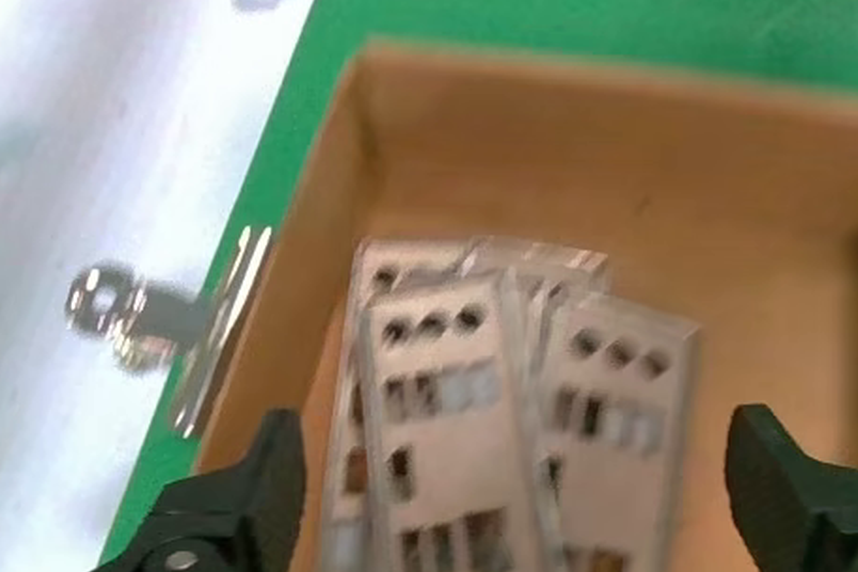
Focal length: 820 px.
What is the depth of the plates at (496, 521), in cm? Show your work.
Actual span ≈ 9.9 cm
Opposite edges: (326, 501), (668, 543)
Span in the image = sqrt((668 - 326)^2 + (543 - 501)^2) = 345 px
Depth = focal length * actual span / span in the image = 820 * 9.9 / 345 = 23.5 cm
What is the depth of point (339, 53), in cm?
31.8
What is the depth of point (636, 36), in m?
0.310
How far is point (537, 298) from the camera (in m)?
0.261
